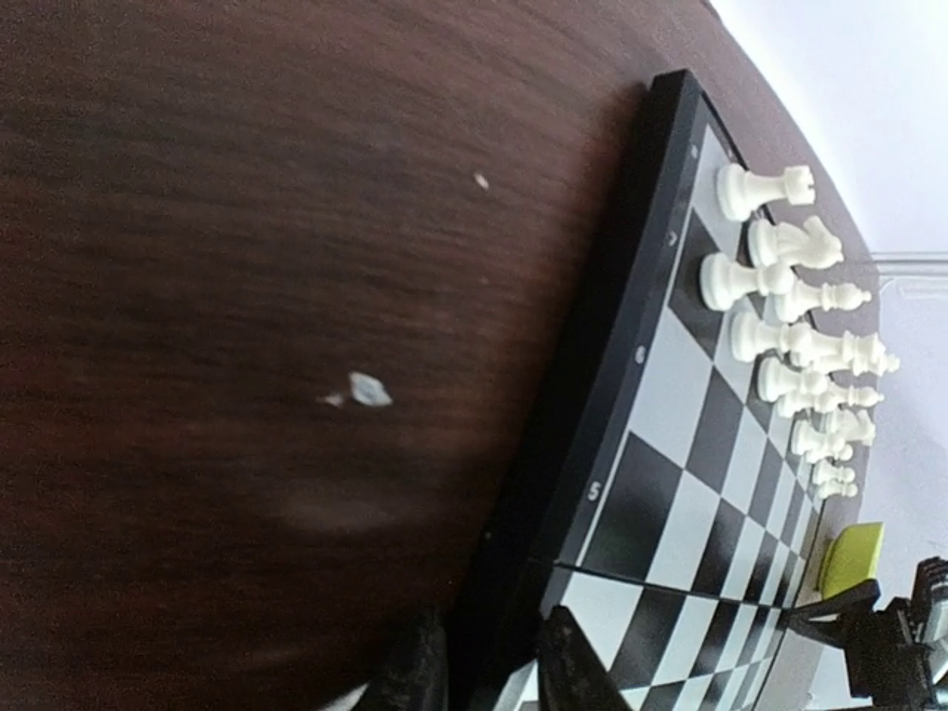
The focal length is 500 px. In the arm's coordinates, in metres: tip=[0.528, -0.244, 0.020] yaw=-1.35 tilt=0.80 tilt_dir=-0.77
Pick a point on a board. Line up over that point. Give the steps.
Board: pixel (656, 511)
Going straight down, the gripper lands at: (492, 628)
Error right in the image ≈ 0.049 m
Error up in the image ≈ 0.016 m
Image right, in the arm's axes = (cos(yaw), sin(yaw)) = (cos(-1.35), sin(-1.35)) = (0.219, -0.976)
Image up, in the arm's axes = (-sin(yaw), cos(yaw)) = (0.976, 0.219)
Move = error right * image right + error up * image up = 0.049 * (0.219, -0.976) + 0.016 * (0.976, 0.219) = (0.026, -0.044) m
New position = tip + move = (0.528, -0.244) + (0.026, -0.044) = (0.554, -0.288) m
Distance to move = sqrt(0.026^2 + (-0.044)^2) = 0.051 m
Already lined up (within 0.02 m)? 0.051 >= 0.02, so no
